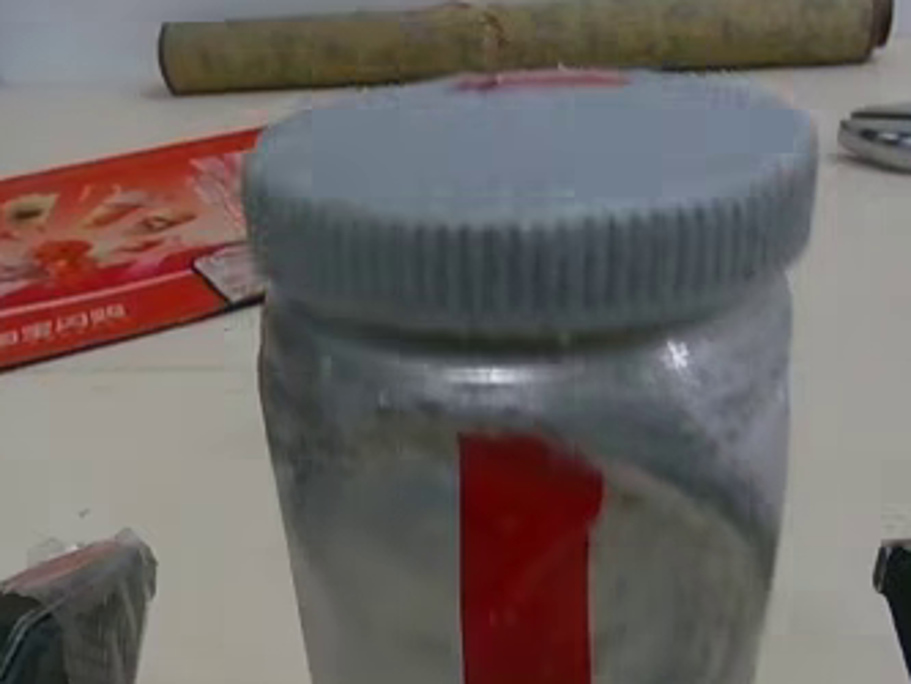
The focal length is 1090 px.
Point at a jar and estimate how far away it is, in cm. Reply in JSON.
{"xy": [523, 346], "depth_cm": 7.7}
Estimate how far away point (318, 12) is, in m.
0.690
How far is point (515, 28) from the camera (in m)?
0.623
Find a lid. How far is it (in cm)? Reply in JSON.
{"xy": [548, 201], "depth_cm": 7.4}
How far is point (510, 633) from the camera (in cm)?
8.9
